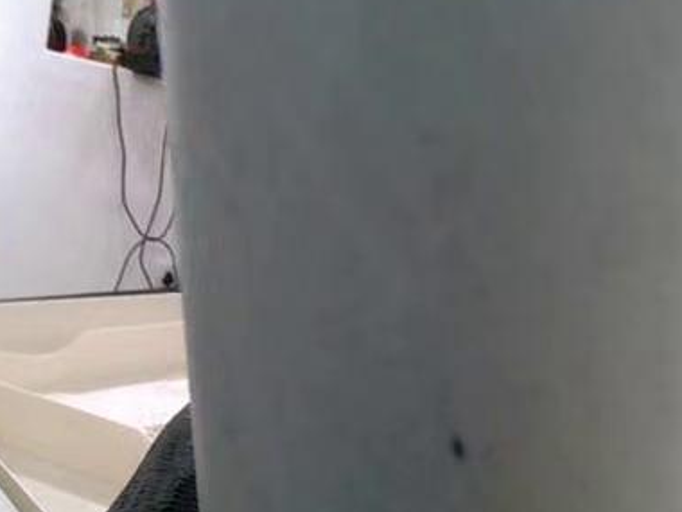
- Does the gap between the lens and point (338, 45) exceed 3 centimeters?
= yes
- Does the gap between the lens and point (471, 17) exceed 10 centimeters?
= no
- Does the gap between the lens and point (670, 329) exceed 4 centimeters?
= yes
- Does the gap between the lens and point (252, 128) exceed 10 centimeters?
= no
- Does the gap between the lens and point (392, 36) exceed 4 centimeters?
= yes
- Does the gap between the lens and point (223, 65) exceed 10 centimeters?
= no
